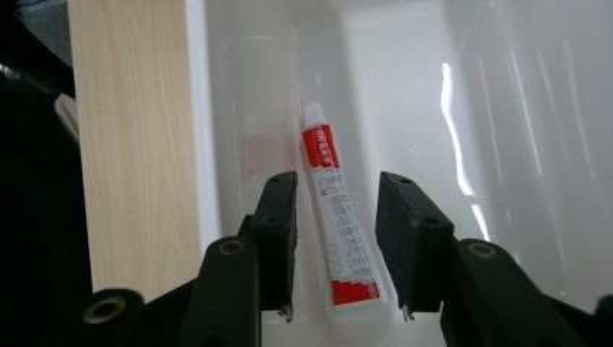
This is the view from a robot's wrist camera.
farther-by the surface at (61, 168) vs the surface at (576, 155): 4.7 inches
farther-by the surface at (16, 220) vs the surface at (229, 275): 8.6 inches
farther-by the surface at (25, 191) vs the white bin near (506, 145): 3.1 inches
